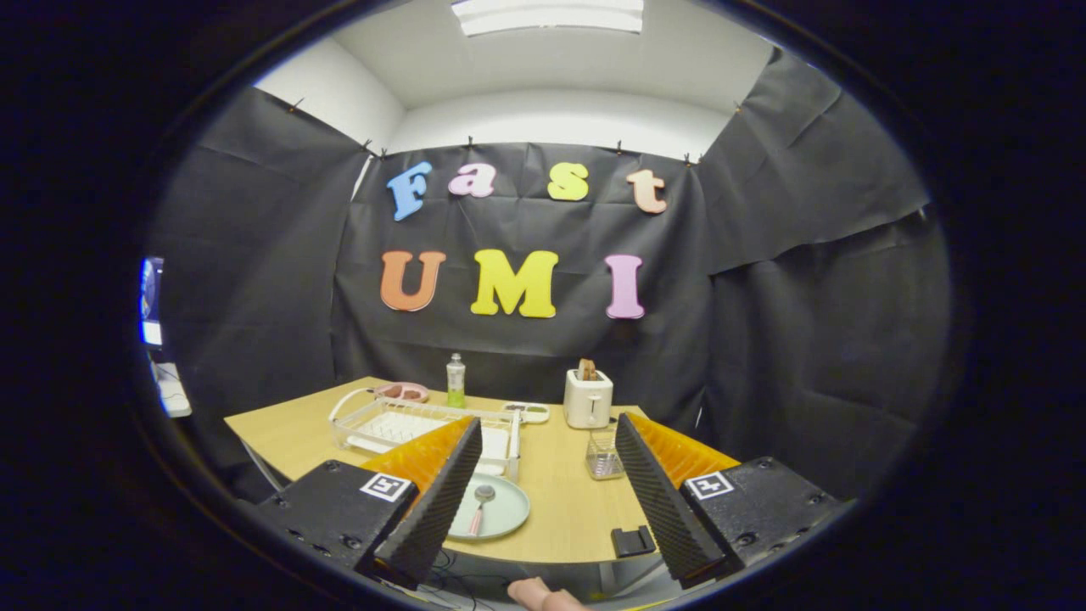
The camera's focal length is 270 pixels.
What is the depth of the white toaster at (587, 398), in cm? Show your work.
Real size ≈ 13.7 cm
Edge pixels: (564, 398), (611, 400)
Size in pixels = √((611 − 564)² + (400 − 398)²) = 47 px
Distance from the camera = focal length × real size / size in pixels = 270 × 13.7 / 47 = 78.7 cm
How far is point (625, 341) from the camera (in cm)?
111.5
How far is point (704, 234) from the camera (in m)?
1.103
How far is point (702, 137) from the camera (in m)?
1.180
